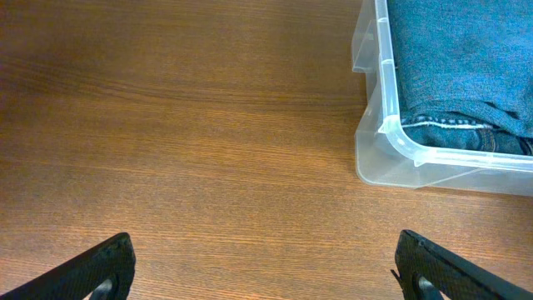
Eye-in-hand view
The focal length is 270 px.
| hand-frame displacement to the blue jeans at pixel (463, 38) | Right by 7.4 in, up by 2.2 in and forward by 8.1 in |
